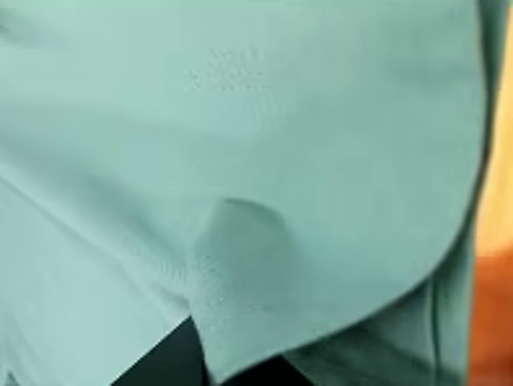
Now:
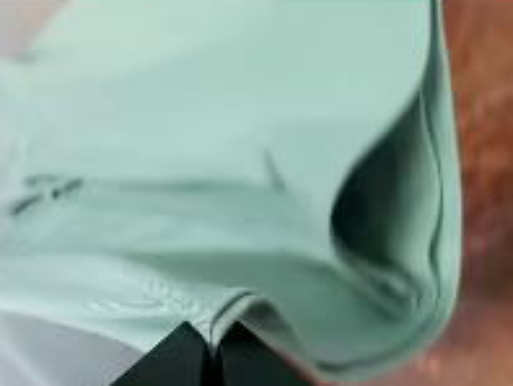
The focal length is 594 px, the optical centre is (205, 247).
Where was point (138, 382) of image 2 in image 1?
on the gripper
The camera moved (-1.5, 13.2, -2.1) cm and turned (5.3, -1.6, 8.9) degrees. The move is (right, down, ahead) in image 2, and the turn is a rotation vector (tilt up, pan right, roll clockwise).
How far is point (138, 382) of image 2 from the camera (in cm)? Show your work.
Match in image 1: it moves with the camera, so can't triangulate
Estimated depth ≈ 14.0 cm
